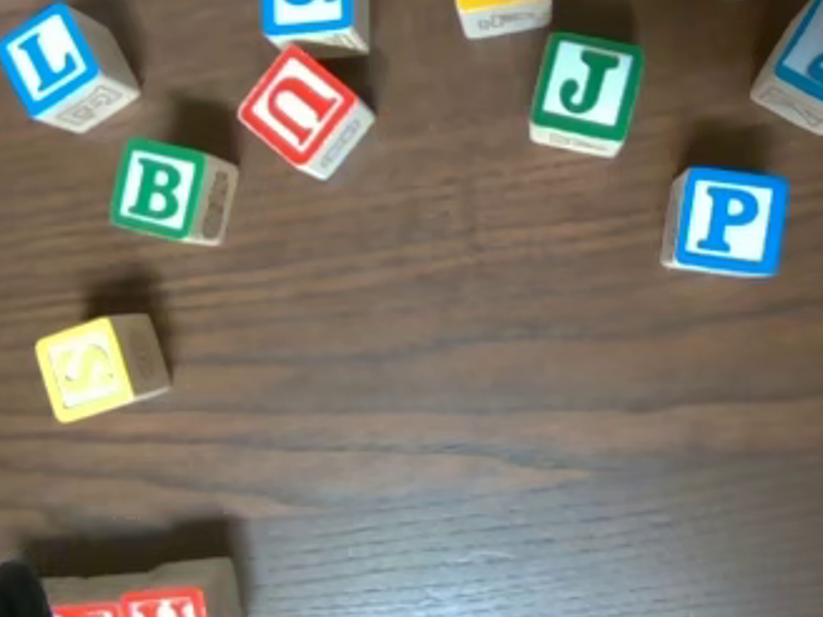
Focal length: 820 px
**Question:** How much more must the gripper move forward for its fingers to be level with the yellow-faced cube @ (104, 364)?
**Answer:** 172 mm

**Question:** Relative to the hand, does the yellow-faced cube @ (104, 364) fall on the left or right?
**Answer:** Left

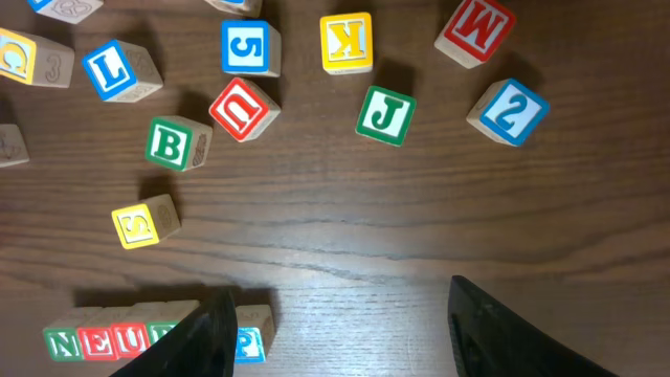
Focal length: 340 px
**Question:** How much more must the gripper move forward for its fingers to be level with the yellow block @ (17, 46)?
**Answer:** 168 mm

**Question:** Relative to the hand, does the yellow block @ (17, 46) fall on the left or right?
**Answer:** Left

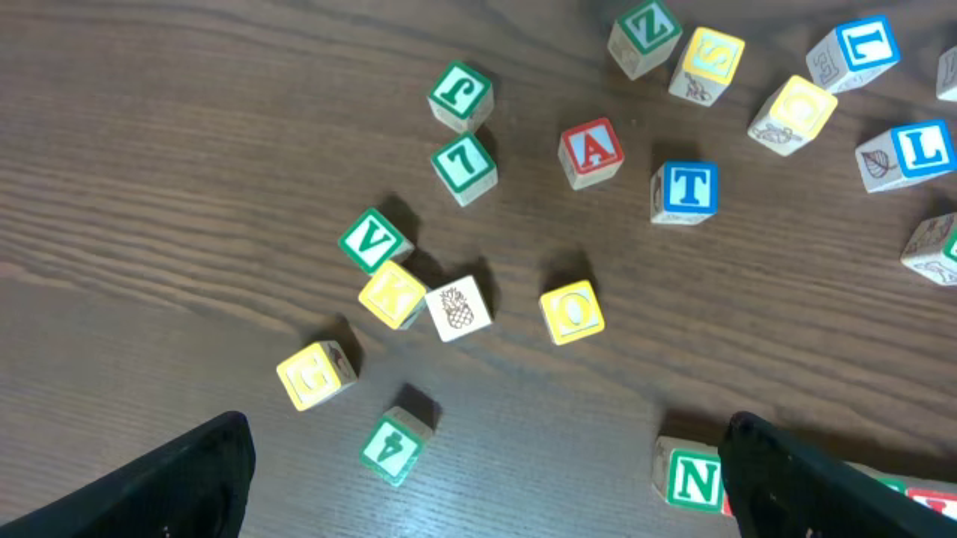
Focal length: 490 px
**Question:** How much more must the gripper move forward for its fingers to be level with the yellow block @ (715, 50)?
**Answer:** 246 mm

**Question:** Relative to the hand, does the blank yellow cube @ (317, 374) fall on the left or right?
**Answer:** Left

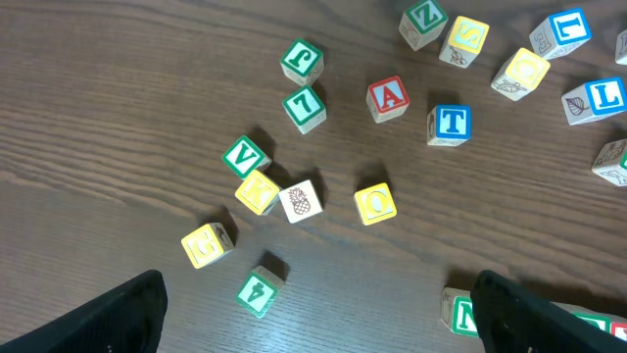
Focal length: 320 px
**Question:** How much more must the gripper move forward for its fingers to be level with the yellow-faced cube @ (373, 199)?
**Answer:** 168 mm

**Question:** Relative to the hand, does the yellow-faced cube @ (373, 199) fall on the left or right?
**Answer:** Right

